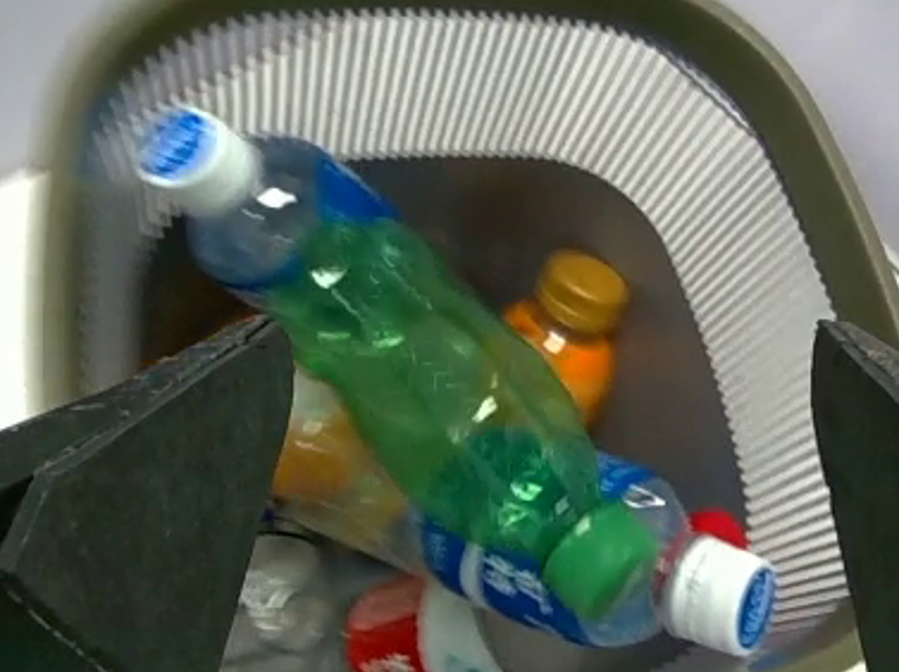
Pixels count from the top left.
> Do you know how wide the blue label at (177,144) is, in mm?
About 21 millimeters, judging by the image.
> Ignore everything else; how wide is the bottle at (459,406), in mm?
Around 58 millimeters, I'd say.
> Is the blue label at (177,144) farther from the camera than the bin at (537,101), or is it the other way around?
It's the bin.
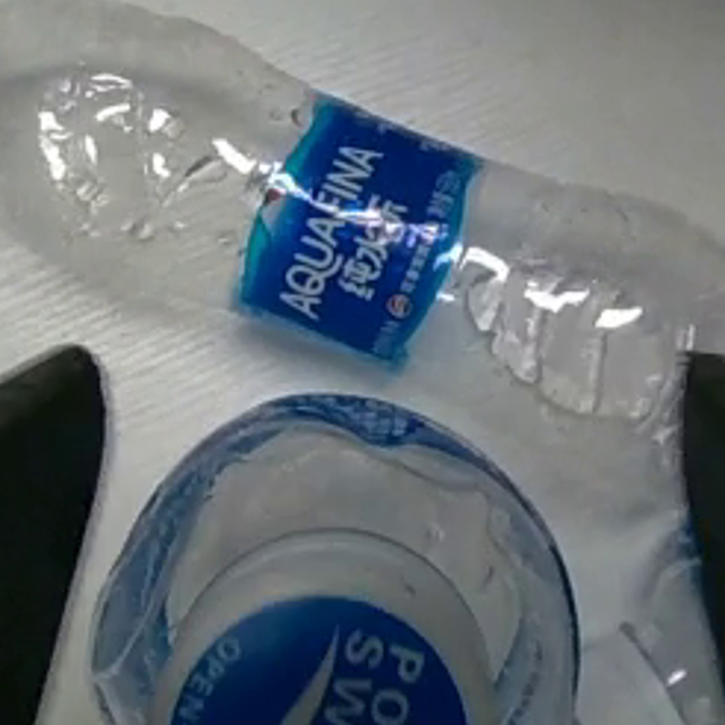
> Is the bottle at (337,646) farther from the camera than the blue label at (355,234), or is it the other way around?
It's the blue label.
